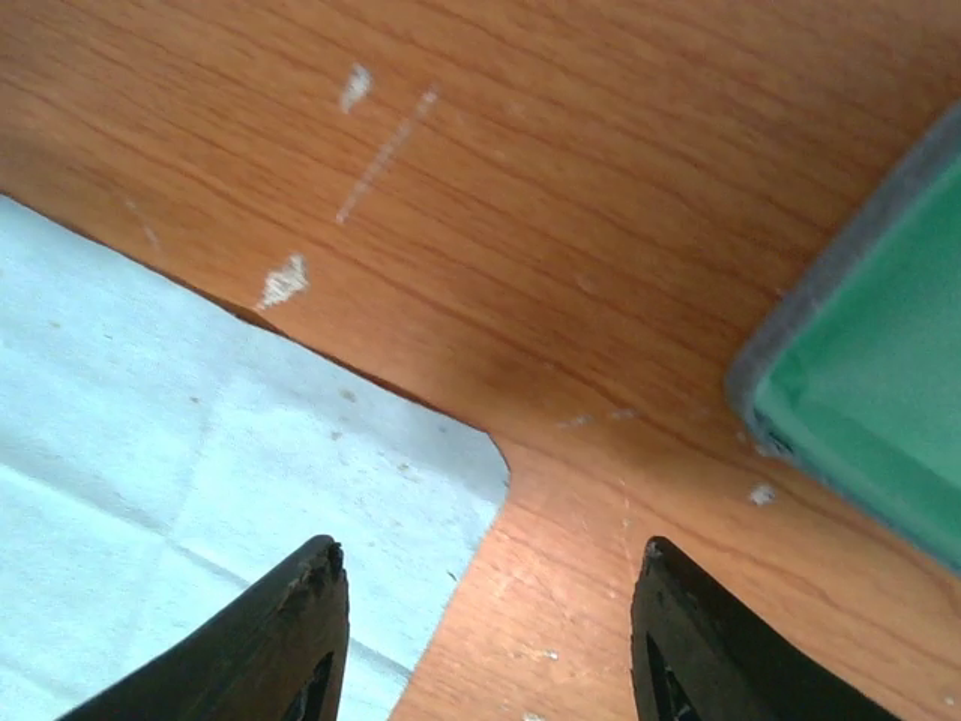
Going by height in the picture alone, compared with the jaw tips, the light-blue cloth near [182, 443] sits higher.
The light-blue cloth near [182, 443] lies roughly 7.2 cm from the fingertips.
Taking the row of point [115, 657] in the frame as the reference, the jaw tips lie above it.
